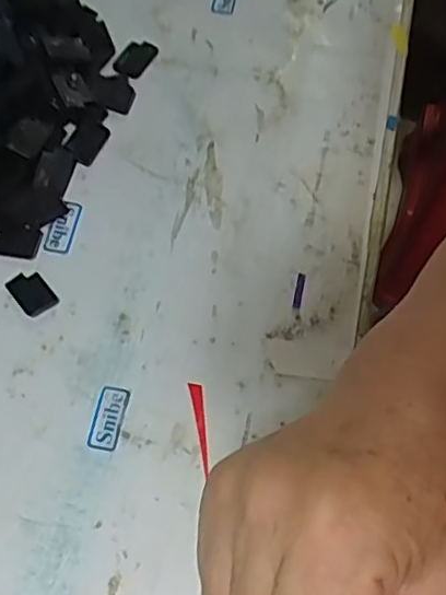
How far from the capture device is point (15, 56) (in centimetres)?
40.4

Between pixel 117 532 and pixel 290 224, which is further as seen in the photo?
pixel 290 224

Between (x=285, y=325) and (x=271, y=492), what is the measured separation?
190 mm

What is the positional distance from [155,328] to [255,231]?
0.080m

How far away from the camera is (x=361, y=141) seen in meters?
0.402

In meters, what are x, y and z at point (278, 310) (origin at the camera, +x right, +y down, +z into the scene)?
(0.030, 0.007, 0.355)

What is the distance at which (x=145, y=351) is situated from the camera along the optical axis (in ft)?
1.142

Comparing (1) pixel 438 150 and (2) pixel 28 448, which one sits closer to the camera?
(2) pixel 28 448

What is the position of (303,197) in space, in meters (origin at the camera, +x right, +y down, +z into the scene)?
(0.047, -0.058, 0.387)

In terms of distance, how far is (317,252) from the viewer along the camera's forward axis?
0.369 meters

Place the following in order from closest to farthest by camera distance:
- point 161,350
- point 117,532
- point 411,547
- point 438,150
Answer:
1. point 411,547
2. point 117,532
3. point 161,350
4. point 438,150

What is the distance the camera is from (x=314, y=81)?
419 millimetres

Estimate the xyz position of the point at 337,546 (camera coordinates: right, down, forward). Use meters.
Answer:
(0.027, 0.060, 0.151)

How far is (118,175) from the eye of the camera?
1.296ft

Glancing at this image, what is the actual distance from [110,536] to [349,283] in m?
0.182

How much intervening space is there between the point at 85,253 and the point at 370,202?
16.6cm

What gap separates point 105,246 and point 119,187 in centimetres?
3.9

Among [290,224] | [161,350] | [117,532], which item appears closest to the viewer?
[117,532]

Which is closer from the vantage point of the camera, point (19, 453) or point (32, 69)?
point (19, 453)

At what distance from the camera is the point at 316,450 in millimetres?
174

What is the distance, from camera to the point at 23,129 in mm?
391

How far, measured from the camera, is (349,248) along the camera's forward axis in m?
0.369

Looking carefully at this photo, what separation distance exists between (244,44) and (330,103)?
0.231 feet
